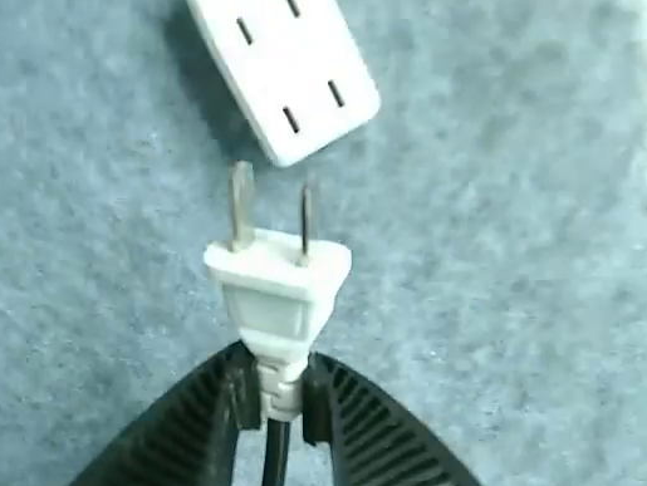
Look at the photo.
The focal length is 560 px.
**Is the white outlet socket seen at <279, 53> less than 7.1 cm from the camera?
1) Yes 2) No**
2) No

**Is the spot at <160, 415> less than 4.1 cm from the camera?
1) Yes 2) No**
2) No

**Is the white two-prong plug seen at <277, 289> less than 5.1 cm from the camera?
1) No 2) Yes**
1) No

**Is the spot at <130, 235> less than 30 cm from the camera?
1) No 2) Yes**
2) Yes

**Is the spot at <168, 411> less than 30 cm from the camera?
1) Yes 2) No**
1) Yes

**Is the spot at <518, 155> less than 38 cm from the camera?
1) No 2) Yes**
2) Yes

